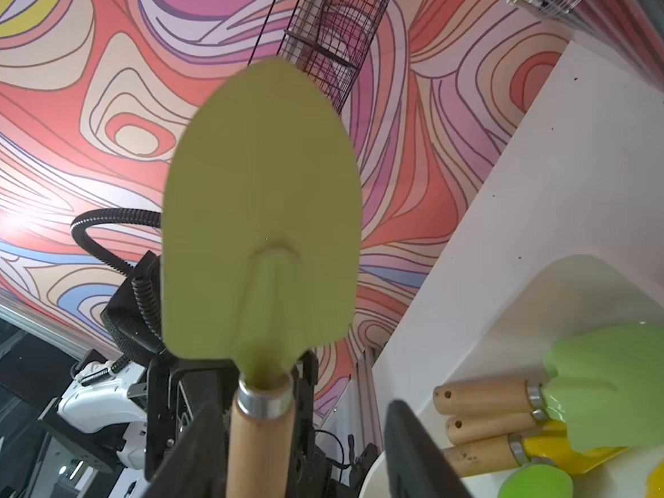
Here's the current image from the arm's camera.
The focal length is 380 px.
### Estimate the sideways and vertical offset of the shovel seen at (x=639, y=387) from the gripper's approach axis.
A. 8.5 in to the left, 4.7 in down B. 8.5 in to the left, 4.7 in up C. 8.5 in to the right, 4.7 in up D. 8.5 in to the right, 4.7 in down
D

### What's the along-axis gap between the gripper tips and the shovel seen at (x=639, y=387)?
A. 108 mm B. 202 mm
A

